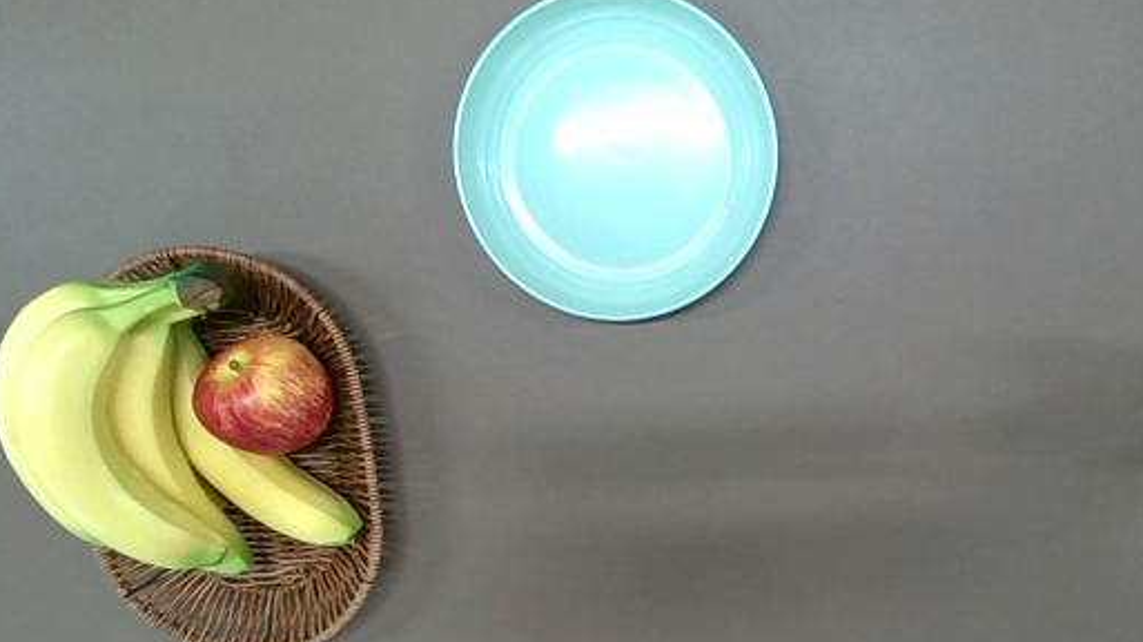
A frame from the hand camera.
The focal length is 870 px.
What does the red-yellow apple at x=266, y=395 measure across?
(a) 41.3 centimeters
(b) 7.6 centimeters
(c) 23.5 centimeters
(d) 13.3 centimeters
(b) 7.6 centimeters
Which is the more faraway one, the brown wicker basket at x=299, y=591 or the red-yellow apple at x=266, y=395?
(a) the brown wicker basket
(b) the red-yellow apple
(a) the brown wicker basket
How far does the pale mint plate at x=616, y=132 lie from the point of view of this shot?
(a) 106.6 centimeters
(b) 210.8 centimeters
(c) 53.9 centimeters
(c) 53.9 centimeters
